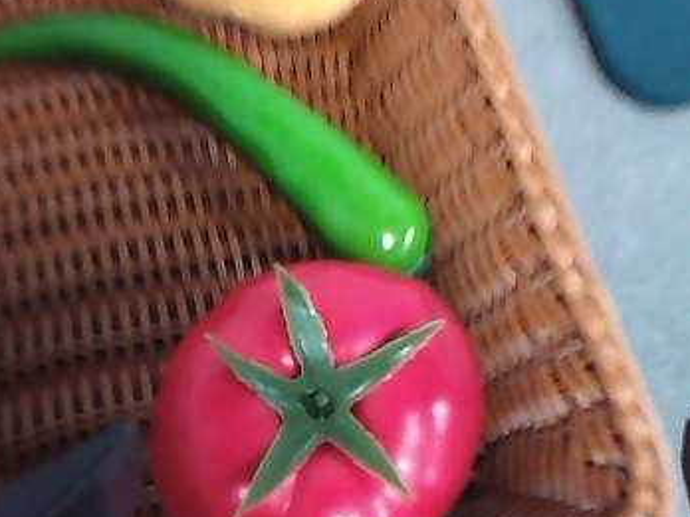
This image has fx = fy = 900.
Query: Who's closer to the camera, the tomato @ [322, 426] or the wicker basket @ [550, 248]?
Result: the tomato
